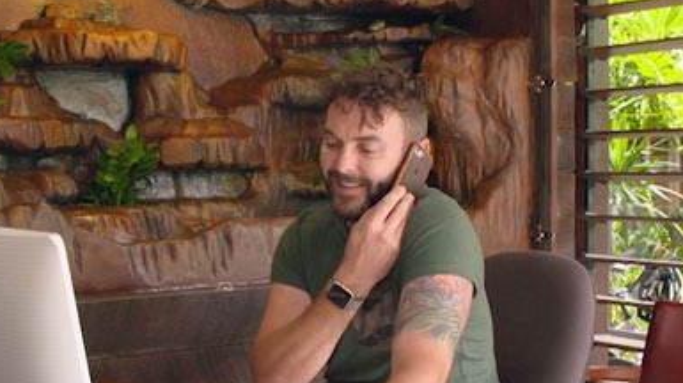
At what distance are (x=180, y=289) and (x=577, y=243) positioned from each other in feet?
6.69

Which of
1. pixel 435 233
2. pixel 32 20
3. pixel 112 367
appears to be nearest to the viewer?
pixel 435 233

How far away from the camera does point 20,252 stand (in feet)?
5.14

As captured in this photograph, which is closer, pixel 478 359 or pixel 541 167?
pixel 478 359

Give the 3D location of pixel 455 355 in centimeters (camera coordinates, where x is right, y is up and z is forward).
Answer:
(24, -34, 229)

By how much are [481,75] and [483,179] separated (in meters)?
0.44

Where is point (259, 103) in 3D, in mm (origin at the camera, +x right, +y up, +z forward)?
(-362, 388, 4843)

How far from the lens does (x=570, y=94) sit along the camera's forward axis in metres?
4.71

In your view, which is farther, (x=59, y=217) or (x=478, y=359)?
(x=59, y=217)

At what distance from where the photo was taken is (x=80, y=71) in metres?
4.52

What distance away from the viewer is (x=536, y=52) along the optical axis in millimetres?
4661

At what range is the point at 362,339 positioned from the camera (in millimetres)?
2450

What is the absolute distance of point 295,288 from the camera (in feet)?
8.50

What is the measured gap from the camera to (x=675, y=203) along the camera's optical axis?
4.82 metres

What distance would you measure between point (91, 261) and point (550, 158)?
2.03 meters

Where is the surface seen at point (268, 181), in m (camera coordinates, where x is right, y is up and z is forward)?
(-0.32, 0.04, 4.85)

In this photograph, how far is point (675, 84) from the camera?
460 cm

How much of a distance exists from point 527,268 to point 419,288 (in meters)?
0.57

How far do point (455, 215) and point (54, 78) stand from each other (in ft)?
8.49

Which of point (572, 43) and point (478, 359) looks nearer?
point (478, 359)

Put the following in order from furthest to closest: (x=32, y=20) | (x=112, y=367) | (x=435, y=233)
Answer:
1. (x=32, y=20)
2. (x=112, y=367)
3. (x=435, y=233)

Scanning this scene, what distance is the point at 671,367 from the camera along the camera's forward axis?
4.23 metres

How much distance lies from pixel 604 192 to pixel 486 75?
0.78m
